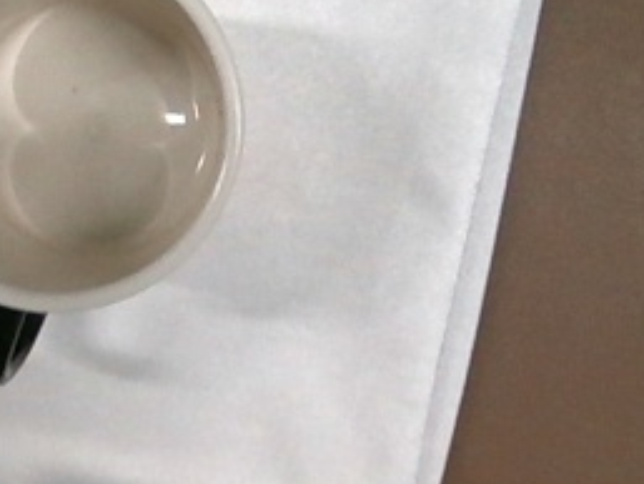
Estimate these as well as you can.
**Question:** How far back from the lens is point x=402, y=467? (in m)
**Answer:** 0.337 m

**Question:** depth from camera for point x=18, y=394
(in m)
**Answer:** 0.323 m

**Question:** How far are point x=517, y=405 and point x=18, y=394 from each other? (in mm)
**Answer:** 170 mm

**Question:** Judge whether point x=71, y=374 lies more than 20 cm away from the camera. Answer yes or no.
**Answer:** yes

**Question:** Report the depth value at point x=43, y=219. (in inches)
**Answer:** 12.6 in

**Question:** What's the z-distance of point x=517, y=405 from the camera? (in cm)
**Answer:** 34.2 cm

